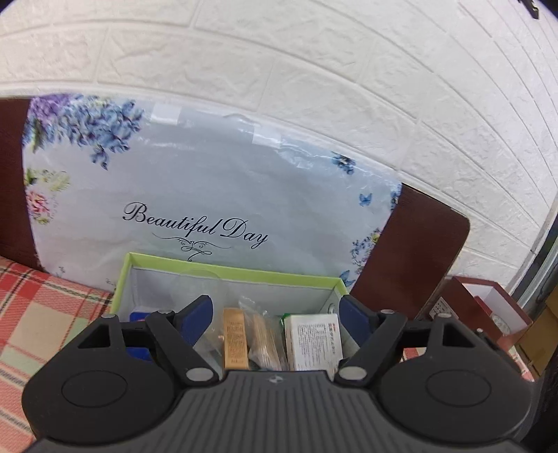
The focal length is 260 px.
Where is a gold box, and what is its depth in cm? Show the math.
Position in the image: (235, 340)
Edge pixels: (223, 339), (246, 338)
Size in pixels = √((246 - 223)² + (339 - 338)²) = 23 px
Physical size ≈ 2.4 cm
Depth = focal length · physical size / size in pixels = 260 · 2.4 / 23 = 27.1 cm
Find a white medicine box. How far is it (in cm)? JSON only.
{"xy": [312, 340], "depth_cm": 28.4}
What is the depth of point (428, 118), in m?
0.28
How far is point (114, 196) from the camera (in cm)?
24.6
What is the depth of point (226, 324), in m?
0.27
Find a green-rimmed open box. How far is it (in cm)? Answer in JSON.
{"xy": [230, 270], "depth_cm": 29.9}
